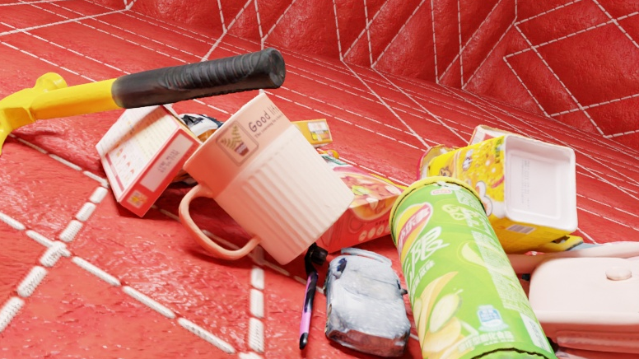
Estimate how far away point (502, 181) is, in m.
0.615
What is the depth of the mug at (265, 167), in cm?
56.7
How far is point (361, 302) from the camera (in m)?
0.496
